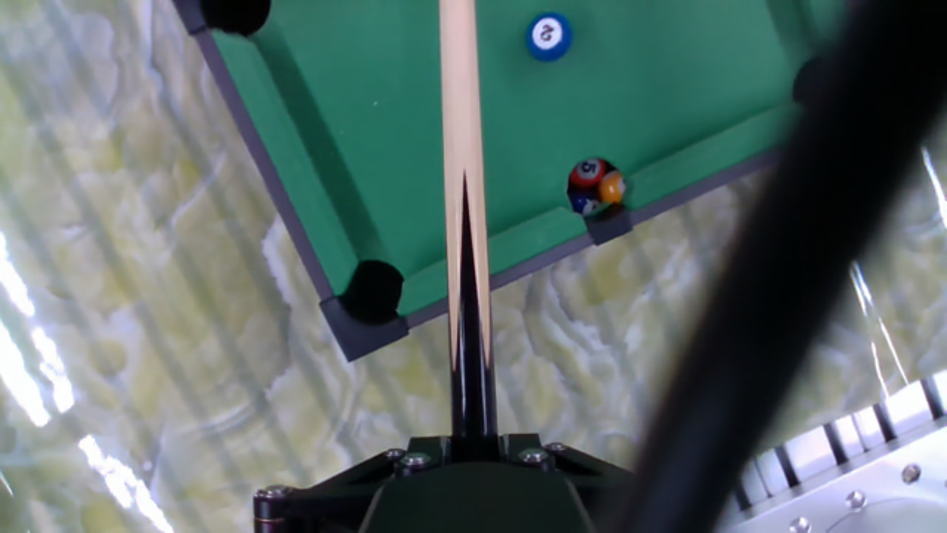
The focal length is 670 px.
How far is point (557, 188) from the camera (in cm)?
39.6
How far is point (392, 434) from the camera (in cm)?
46.9
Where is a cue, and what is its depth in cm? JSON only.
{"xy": [465, 202], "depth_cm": 17.2}
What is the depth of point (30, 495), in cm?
45.6
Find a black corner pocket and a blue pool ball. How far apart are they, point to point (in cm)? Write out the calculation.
Black corner pocket: at (370, 301), depth ≈ 38.9 cm
Blue pool ball: at (551, 31), depth ≈ 36.0 cm
Gap across the image ≈ 17.8 cm
Depth gap = 38.9 − 36.0 = 2.9 cm
Total distance = √(gap across the image² + depth gap²) = √(17.8² + 2.9²) = 18.0 cm
